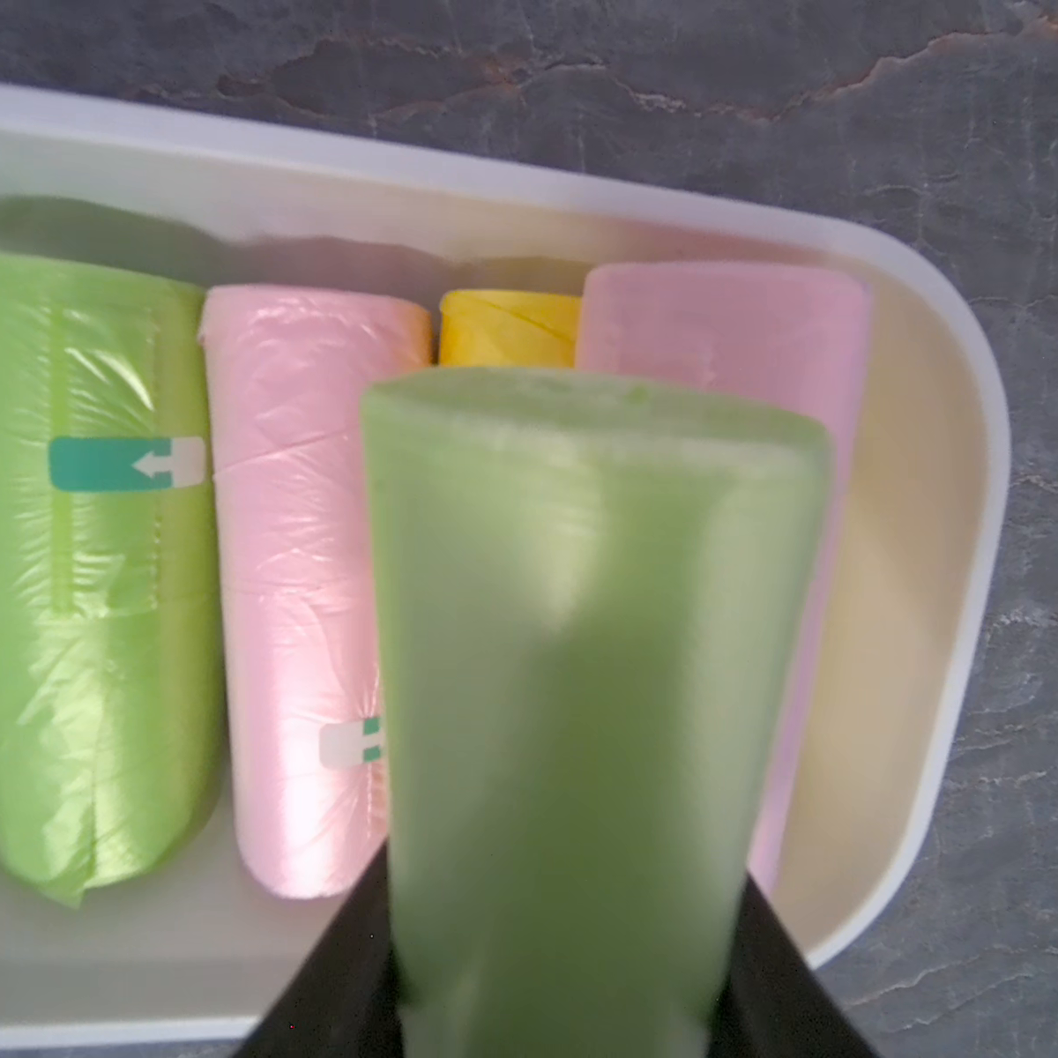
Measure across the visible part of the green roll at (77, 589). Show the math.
Physical size ≈ 12.4 cm
Edge pixels: (60, 262), (93, 886)
Apparent size = √((93 - 60)² + (886 - 262)²) = 625 px
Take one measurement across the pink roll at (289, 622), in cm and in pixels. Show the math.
Physical size ≈ 12.6 cm
Edge pixels: (265, 885), (320, 290)
Apparent size = √((320 - 265)² + (885 - 290)²) = 598 px
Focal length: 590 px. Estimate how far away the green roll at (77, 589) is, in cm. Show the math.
Distance from the camera = focal length × physical size / apparent size = 590 × 12.4 / 625 = 11.7 cm
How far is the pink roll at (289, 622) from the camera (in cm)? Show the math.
Distance from the camera = focal length × physical size / apparent size = 590 × 12.6 / 598 = 12.4 cm
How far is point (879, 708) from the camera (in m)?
0.149
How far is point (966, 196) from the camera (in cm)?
18.0
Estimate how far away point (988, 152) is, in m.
0.179
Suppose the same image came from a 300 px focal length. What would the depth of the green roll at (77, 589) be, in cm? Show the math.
Distance from the camera = focal length × physical size / apparent size = 300 × 12.4 / 625 = 6.0 cm
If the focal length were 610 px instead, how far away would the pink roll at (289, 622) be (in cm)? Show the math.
Distance from the camera = focal length × physical size / apparent size = 610 × 12.6 / 598 = 12.9 cm
